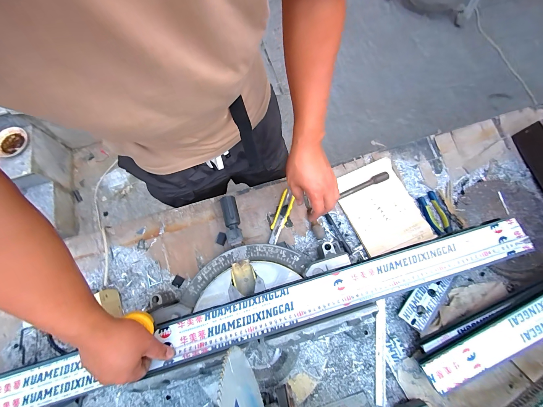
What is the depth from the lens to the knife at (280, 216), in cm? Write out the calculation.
Edges: (290, 191), (271, 244)
True span across the view ≈ 15.0 cm
Span in pixels = √((290 − 271)² + (244 − 191)²) = 56 px
Focal length ≈ 240 px
Distance from the camera = focal length × true span / span in pixels = 240 × 15.0 / 56 = 64.3 cm
